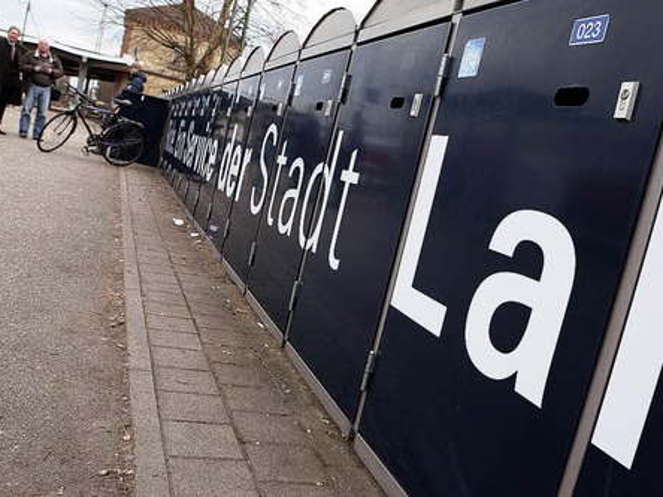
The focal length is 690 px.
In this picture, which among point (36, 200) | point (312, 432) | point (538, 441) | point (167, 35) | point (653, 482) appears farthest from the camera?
point (167, 35)

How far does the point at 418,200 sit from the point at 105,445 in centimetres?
154

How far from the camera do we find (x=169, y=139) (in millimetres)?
13464

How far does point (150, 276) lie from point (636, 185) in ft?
14.1

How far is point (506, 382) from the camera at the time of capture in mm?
1989

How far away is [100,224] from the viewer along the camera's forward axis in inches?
283

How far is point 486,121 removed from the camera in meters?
2.41

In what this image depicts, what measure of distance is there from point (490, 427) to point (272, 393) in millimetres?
1653

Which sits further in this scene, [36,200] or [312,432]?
[36,200]

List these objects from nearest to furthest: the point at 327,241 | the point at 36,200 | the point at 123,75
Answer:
the point at 327,241, the point at 36,200, the point at 123,75

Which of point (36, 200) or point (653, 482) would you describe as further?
point (36, 200)

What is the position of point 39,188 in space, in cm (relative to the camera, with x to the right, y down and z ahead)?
(-347, -71, 836)

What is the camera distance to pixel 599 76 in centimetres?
188

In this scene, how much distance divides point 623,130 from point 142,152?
14.3 meters

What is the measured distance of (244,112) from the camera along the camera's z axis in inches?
269

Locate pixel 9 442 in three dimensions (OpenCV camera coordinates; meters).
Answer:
(-1.15, 0.69, 2.51)

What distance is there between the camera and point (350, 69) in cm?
408

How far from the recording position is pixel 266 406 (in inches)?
129

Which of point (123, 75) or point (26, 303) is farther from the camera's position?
point (123, 75)

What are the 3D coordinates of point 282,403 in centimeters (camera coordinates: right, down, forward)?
(-24, 76, 336)

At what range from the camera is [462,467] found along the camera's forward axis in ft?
6.97

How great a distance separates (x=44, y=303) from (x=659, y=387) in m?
3.67

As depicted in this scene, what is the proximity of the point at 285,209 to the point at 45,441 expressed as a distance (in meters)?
2.41
